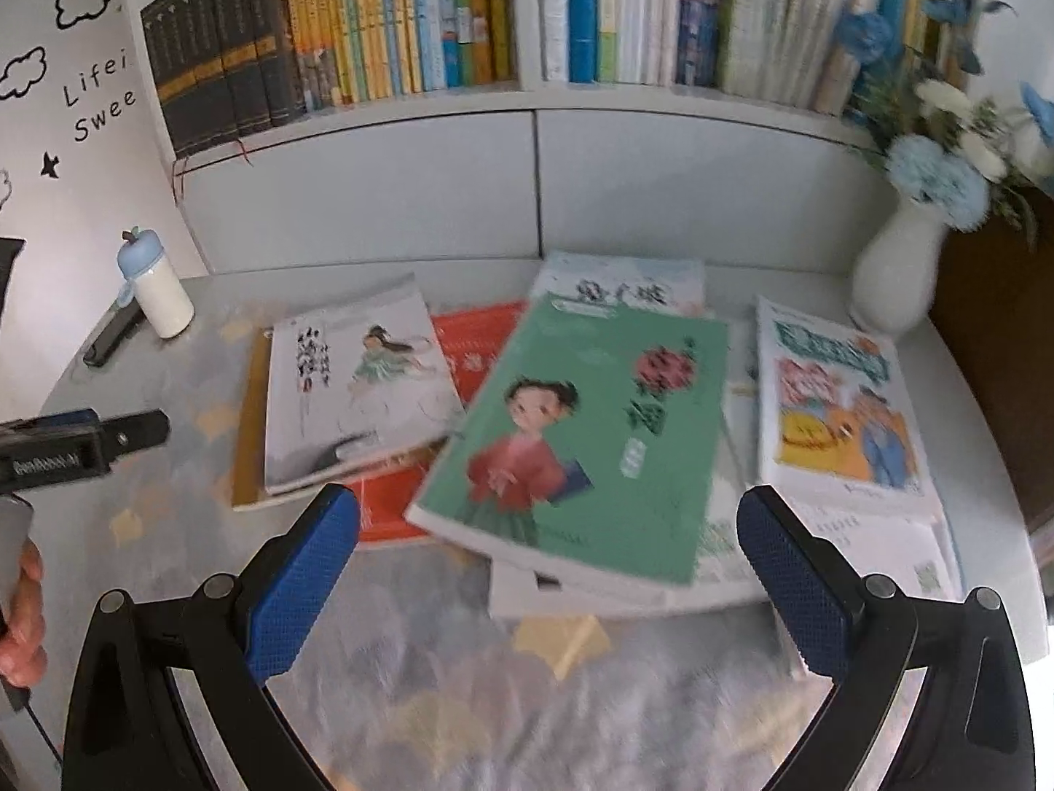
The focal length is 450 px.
An arm moving in from the image's left side grabs the first object it reaches horizontally. Which is it, the small bottle @ <162, 302> or the thin picture book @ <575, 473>?
A. the small bottle
B. the thin picture book
A. the small bottle
For someone opposite the camera, to bring the small bottle @ <162, 302> closer to the thin picture book, should I say move it to your right or left?
A. right
B. left
B. left
Is the strip of image to the left of the white vase wider than the strip to its right?
A. yes
B. no
A. yes
If this photo were rotated 180 degrees, which would then sit nearer the top edge, the small bottle @ <162, 302> or the thin picture book?
A. the thin picture book
B. the small bottle
A. the thin picture book
